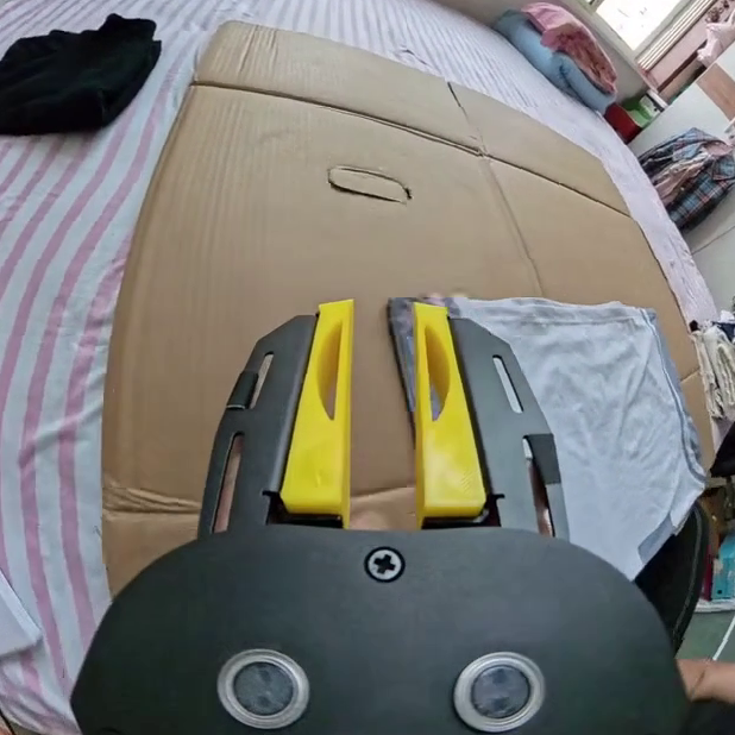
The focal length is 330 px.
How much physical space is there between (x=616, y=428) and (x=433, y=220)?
0.47 meters

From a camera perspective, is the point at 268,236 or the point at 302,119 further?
the point at 302,119

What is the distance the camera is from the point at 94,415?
0.768ft

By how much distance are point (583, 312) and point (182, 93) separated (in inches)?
30.40

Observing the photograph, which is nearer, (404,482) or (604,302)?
(404,482)

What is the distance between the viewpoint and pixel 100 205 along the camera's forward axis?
0.27 metres

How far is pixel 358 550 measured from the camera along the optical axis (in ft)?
0.18

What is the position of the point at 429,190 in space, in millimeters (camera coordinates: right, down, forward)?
(99, -275, 471)

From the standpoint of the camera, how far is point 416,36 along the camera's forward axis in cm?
74.8

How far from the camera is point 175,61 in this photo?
361mm

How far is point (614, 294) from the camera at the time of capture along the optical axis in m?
0.62

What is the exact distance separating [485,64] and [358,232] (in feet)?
3.88

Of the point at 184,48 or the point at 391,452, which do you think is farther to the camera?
the point at 184,48

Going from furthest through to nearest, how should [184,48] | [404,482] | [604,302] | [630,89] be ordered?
[630,89] > [604,302] > [184,48] > [404,482]

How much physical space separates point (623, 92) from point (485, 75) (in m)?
2.35

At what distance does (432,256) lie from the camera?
425mm

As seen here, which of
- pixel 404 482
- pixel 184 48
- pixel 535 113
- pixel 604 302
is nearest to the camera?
pixel 404 482

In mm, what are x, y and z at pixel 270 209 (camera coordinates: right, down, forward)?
(-114, -179, 348)

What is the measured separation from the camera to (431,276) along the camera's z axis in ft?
1.35

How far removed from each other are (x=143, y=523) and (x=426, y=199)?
0.53 m

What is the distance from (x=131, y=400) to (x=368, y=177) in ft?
1.32

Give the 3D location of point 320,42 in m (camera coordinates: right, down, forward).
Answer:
(-0.110, -0.701, 0.499)

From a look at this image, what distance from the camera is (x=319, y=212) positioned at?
0.37 metres
